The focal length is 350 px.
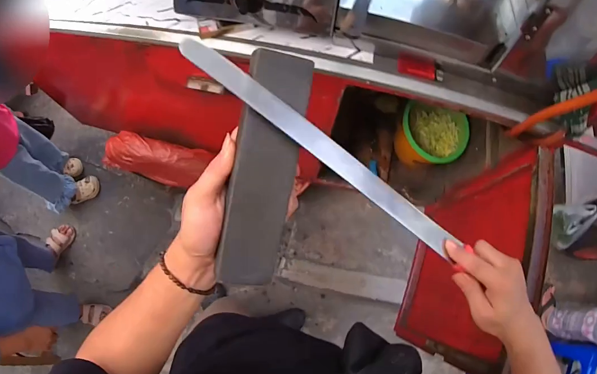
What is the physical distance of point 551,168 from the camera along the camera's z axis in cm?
53.7

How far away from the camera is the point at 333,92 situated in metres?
0.609

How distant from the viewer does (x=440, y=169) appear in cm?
119.6

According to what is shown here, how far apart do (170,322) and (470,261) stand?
318 mm

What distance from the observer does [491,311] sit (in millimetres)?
323

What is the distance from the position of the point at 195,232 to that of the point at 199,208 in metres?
0.021

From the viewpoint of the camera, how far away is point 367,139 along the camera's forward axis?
122.2 centimetres

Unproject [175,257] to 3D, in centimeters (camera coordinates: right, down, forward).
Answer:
(-11.2, 6.8, 30.6)

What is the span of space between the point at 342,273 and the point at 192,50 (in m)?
1.228

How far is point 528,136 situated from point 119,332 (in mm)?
796

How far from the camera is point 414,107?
107.0 cm

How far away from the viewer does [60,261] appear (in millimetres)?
1377

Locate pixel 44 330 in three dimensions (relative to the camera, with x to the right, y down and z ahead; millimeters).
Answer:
(-663, 423, 696)

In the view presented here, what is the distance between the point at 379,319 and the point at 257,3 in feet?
4.857

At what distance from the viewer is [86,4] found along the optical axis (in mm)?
551

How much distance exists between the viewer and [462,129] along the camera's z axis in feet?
3.420

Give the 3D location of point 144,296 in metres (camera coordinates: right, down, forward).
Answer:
(-0.153, 0.117, 0.319)
